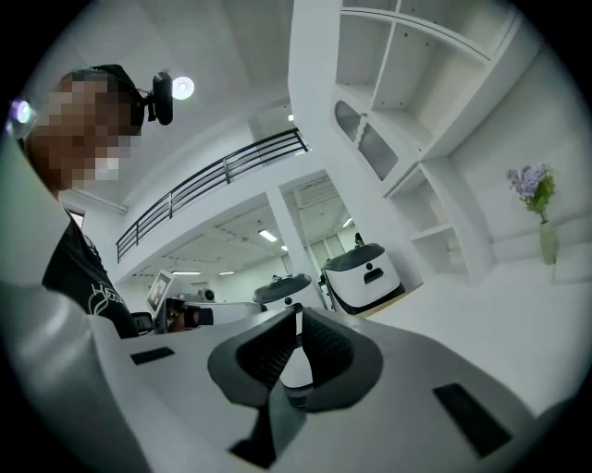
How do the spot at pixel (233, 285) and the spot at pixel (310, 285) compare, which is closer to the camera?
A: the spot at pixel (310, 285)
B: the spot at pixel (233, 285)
A

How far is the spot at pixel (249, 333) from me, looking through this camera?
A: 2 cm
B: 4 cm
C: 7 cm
C

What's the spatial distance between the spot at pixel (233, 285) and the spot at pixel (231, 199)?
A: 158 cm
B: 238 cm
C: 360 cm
C

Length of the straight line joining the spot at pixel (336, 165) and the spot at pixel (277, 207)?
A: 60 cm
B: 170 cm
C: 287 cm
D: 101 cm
D

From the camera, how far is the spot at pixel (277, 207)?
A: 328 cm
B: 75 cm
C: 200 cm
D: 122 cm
C

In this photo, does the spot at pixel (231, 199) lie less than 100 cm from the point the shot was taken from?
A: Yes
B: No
B

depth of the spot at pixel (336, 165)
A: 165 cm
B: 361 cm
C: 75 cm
A

